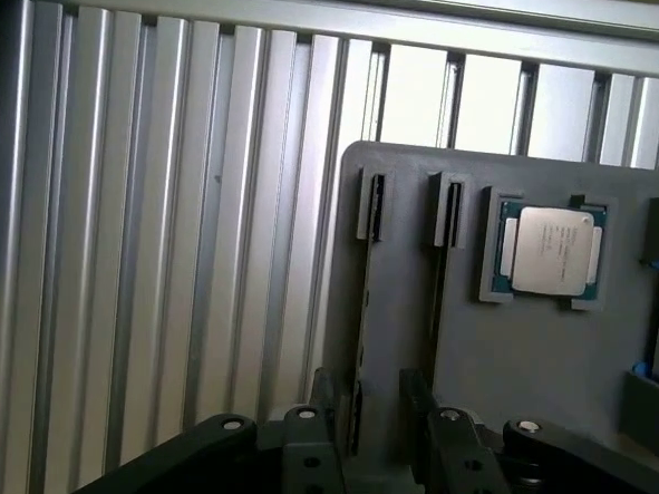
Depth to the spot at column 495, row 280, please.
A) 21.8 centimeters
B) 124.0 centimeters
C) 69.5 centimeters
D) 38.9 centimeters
A

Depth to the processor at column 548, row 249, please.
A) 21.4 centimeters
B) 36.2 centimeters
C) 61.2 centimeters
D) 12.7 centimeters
A

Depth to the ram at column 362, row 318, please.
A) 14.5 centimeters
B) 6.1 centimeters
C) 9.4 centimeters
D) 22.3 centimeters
D

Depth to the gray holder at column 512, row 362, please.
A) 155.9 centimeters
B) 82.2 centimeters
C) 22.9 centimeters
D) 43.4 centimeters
C

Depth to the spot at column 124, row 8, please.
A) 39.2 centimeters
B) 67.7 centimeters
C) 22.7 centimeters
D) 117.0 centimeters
C

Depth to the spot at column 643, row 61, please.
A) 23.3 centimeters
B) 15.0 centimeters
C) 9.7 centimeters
A

